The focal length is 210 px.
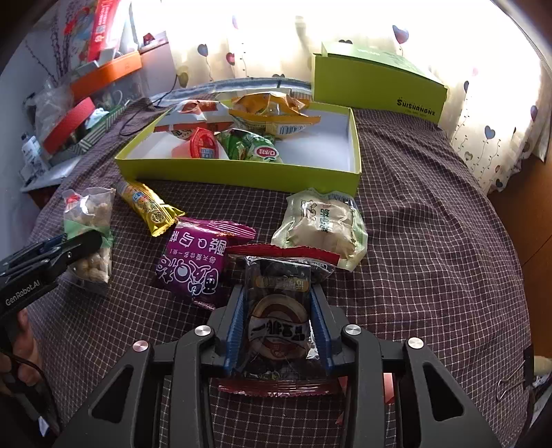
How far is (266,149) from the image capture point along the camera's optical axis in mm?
182

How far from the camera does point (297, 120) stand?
0.200 meters

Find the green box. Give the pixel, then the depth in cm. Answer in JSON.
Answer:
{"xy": [242, 172], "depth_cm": 17.8}

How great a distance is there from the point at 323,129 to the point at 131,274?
0.276 metres

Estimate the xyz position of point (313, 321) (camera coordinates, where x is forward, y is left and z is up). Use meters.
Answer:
(0.094, -0.018, -0.042)

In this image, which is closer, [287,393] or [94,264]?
[287,393]

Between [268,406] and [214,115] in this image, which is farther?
[214,115]

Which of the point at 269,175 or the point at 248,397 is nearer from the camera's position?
the point at 248,397

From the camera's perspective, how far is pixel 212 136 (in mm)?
199

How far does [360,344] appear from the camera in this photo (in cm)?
6.7

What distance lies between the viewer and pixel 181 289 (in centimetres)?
11.2

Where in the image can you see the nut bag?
(91,221)

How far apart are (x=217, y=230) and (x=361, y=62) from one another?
0.362 m

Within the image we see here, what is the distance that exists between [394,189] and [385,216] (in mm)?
44

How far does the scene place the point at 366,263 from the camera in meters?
0.142

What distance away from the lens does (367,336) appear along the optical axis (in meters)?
0.071

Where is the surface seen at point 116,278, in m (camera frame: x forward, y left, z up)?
(0.142, 0.136, -0.038)

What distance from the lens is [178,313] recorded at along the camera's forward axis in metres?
0.127

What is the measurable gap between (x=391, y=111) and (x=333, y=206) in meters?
0.302
